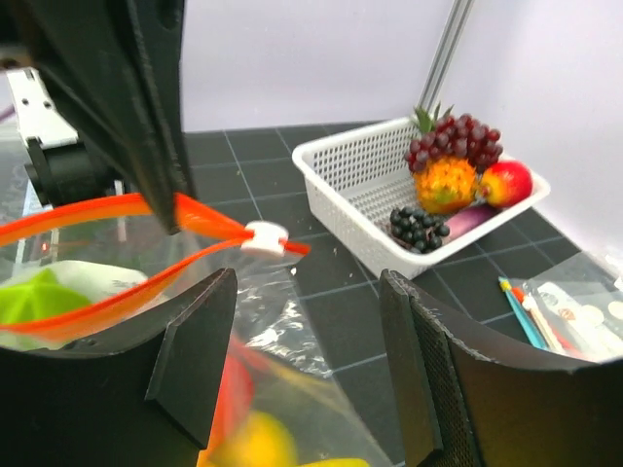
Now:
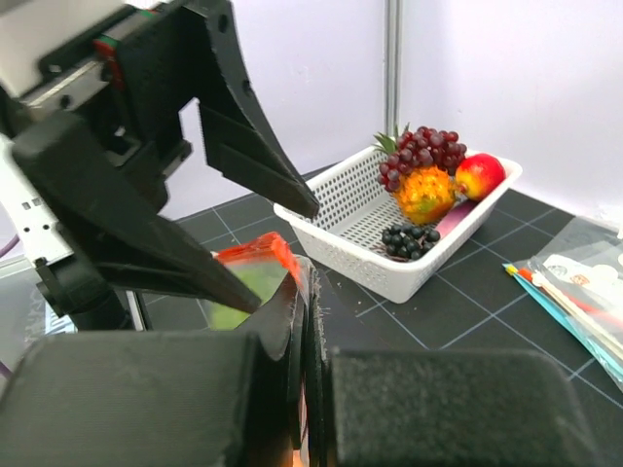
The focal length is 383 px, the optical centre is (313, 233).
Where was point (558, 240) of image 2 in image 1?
[558, 269]
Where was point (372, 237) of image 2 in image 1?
[379, 211]
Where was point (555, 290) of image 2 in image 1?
[541, 318]
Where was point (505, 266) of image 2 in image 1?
[501, 280]
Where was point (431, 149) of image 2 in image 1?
[469, 141]
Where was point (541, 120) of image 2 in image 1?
[585, 144]
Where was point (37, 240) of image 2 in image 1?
[34, 117]
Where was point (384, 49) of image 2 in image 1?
[449, 15]
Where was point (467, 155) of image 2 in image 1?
[501, 158]
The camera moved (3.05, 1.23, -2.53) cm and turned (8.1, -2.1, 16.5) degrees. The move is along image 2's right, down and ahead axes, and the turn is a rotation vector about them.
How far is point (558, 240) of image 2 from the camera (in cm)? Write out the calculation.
In image 1: (558, 269)
Lens distortion: small
Corrected for the turn = (558, 269) rotated by (-8.1, 2.1, -16.5) degrees = (589, 249)
Shift in x = 589 - 558 = 31 px
Pixels from centre = 589 - 313 = 276 px
Depth = (focal length × move right - pixels from centre × move ahead) / shift = (383 × 3.05 - 276 × (-2.53)) / 31 = (1168.15 - (-698.28)) / 31 = 1866.43 / 31 = 60.2 cm
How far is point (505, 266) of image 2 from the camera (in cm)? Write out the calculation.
In image 1: (501, 280)
Lens distortion: small
Corrected for the turn = (501, 280) rotated by (-8.1, 2.1, -16.5) degrees = (536, 277)
Shift in x = 536 - 505 = 31 px
Pixels from centre = 536 - 313 = 223 px
Depth = (focal length × move right - pixels from centre × move ahead) / shift = (383 × 3.05 - 223 × (-2.53)) / 31 = (1168.15 - (-564.19)) / 31 = 1732.34 / 31 = 55.9 cm
